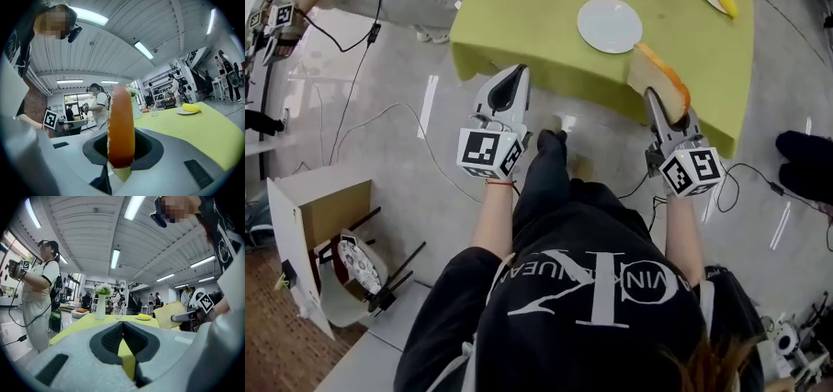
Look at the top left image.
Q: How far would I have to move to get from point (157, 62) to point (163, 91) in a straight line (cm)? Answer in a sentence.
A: A string stretched from point (157, 62) to point (163, 91) would measure 187.4 cm.
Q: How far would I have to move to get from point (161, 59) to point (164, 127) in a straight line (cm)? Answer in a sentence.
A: A string stretched from point (161, 59) to point (164, 127) would measure 392.4 cm.
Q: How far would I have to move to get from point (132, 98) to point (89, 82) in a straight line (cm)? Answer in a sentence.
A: A string stretched from point (132, 98) to point (89, 82) would measure 376.0 cm.
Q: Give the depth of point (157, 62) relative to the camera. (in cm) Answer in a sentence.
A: The distance from the camera to point (157, 62) is 300.6 cm.
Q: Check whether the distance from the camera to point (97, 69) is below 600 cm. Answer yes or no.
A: Yes
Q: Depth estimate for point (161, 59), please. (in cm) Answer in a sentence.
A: The depth of point (161, 59) is 263.7 cm.
